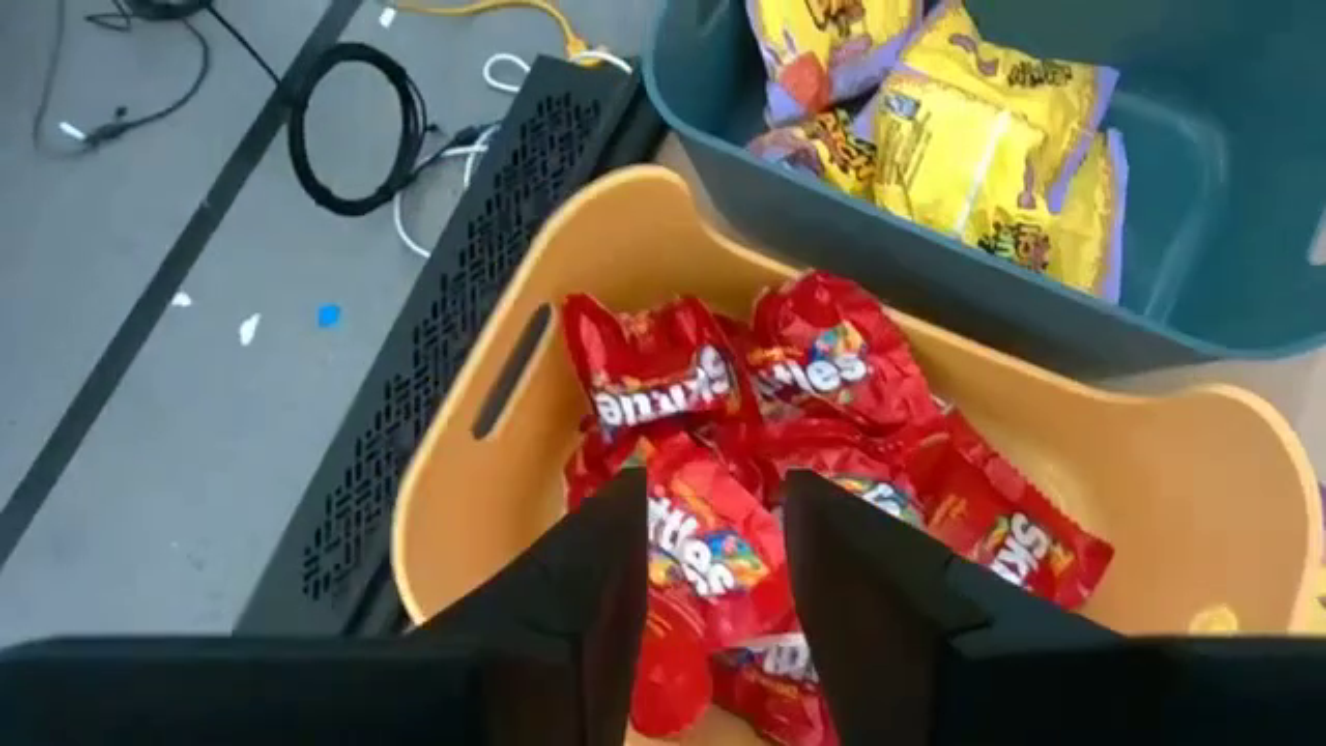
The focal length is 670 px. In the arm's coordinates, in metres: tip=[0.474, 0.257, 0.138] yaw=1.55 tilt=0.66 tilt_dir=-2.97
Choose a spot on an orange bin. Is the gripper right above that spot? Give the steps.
Orange bin: at (477, 517)
Where the gripper would land: (748, 532)
Gap right in the picture ≈ -0.082 m
Gap up in the picture ≈ 0.006 m
Picture right, in the arm's axes = (cos(yaw), sin(yaw)) = (cos(1.55), sin(1.55)) = (0.021, 1.000)
Picture up, in the arm's axes = (-sin(yaw), cos(yaw)) = (-1.000, 0.021)
Move = gap right × picture right + gap up × picture up = -0.082 × (0.021, 1.000) + 0.006 × (-1.000, 0.021) = (-0.008, -0.082) m
Goal = tip + move = (0.474, 0.257) + (-0.008, -0.082) = (0.466, 0.175) m
Distance to move = √((-0.008)² + (-0.082)²) = 0.082 m
Lined up (within 0.02 m)? 0.082 ≥ 0.02, so no
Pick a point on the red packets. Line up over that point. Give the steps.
Red packets: at (831, 384)
Where the gripper would land: (748, 532)
Gap right in the picture ≈ 0.026 m
Gap up in the picture ≈ 0.047 m
Picture right, in the arm's axes = (cos(yaw), sin(yaw)) = (cos(1.55), sin(1.55)) = (0.021, 1.000)
Picture up, in the arm's axes = (-sin(yaw), cos(yaw)) = (-1.000, 0.021)
Move = gap right × picture right + gap up × picture up = 0.026 × (0.021, 1.000) + 0.047 × (-1.000, 0.021) = (-0.046, 0.027) m
Goal = tip + move = (0.474, 0.257) + (-0.046, 0.027) = (0.428, 0.284) m
Distance to move = √((-0.046)² + 0.027²) = 0.053 m
Lined up before moving (within 0.02 m)? 0.053 ≥ 0.02, so no
